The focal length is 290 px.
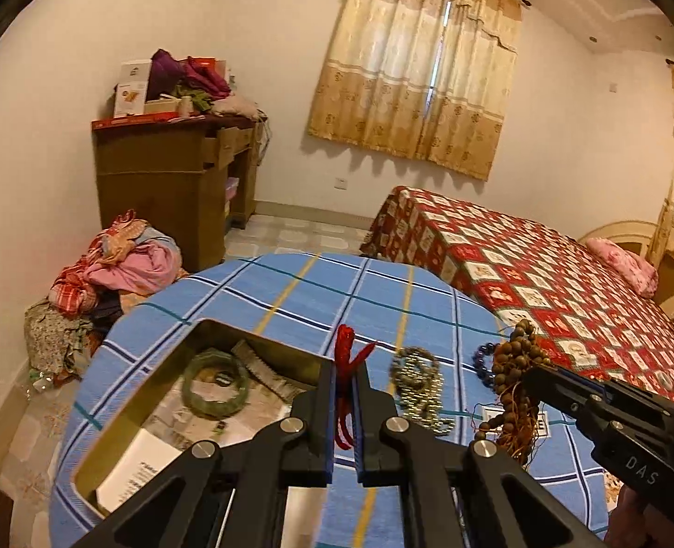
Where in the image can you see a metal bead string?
(418, 388)

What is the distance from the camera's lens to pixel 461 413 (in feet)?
0.831

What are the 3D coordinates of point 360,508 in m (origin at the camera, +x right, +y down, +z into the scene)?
(0.017, 0.174, 0.160)

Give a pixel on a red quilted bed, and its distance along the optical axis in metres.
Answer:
(546, 277), 0.691 metres

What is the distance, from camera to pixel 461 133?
1897 mm

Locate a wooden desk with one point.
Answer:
(169,179)

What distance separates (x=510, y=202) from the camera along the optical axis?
2207 millimetres

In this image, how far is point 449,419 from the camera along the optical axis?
24.5 cm

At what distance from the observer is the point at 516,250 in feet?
2.843

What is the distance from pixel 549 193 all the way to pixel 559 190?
0.447 ft

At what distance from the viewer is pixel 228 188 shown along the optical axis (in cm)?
148.6

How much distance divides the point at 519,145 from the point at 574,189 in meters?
0.851

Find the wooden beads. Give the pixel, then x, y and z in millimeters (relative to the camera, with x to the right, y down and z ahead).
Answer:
(513, 356), at (110, 49, 148)

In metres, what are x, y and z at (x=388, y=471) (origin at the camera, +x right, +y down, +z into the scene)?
(0.013, 0.051, 0.061)

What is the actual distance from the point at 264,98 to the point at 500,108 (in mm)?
1861

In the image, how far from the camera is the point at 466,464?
60 mm

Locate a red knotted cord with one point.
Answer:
(347, 346)

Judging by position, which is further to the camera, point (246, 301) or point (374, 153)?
point (374, 153)

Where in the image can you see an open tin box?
[151,370]

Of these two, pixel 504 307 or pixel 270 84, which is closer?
pixel 504 307

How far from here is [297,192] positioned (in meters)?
2.217

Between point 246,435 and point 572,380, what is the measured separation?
0.234 m

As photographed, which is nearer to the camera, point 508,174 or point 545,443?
point 545,443
